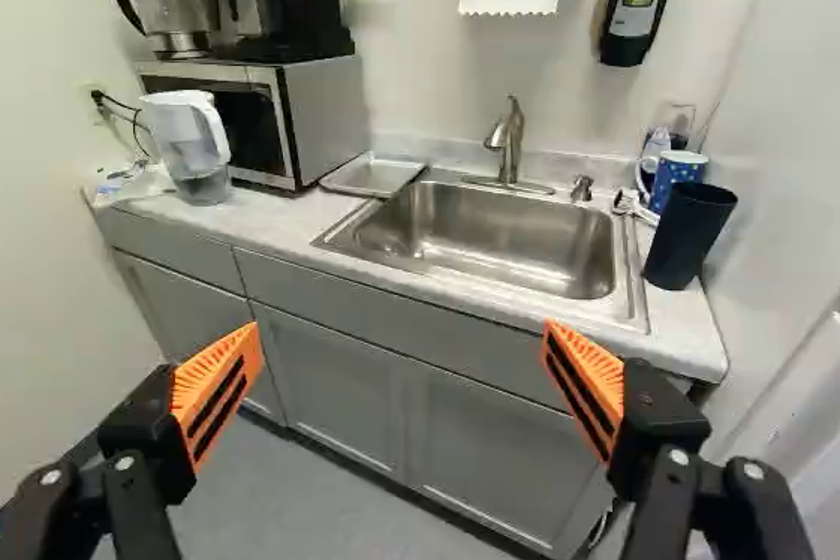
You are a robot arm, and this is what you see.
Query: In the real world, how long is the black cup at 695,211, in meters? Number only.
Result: 0.18
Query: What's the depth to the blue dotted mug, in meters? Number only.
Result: 0.73
